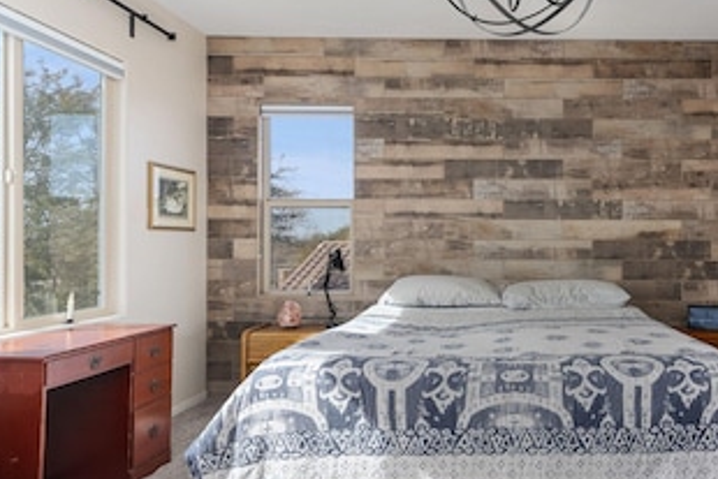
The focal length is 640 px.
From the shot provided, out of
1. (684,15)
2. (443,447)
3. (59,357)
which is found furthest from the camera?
(684,15)

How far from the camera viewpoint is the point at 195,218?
15.4ft

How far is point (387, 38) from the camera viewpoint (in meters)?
4.51

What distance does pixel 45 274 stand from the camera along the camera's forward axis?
11.6 feet

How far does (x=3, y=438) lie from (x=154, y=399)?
0.79 meters

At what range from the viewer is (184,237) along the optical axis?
4.56 meters

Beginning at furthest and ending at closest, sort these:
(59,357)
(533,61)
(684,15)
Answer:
(533,61) > (684,15) > (59,357)

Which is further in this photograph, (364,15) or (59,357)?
(364,15)

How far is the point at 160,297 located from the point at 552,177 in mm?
2637

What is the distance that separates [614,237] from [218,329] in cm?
285

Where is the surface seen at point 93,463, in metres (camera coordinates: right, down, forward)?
(-1.14, 1.02, 3.24)

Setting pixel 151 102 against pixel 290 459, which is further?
pixel 151 102

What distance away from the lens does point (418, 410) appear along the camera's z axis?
2.27 m

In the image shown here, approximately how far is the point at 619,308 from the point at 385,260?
5.47 feet

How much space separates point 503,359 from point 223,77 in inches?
128

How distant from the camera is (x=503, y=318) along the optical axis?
11.2 ft

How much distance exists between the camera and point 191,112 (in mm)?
4639

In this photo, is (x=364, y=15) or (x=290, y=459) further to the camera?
(x=364, y=15)

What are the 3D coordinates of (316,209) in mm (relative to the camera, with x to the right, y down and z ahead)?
(-249, -212, 4683)

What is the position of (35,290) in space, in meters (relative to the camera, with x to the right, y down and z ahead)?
(-1.46, 0.24, 3.46)

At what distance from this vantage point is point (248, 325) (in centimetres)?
473

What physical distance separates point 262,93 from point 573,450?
11.3ft

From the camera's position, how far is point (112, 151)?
4.02m
